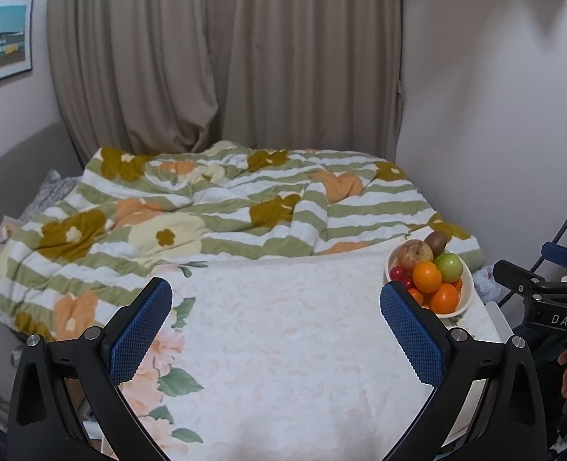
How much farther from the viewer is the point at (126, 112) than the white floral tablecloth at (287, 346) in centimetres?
72.8
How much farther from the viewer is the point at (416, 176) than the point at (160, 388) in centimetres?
97.5
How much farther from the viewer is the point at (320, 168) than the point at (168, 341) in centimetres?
79.6
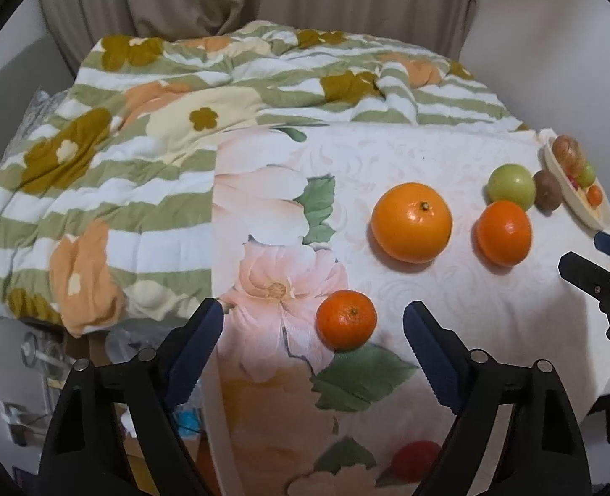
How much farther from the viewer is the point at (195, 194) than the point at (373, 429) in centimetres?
29.9
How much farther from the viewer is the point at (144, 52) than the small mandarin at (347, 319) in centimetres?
38.2
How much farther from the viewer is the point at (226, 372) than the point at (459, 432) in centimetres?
10.1
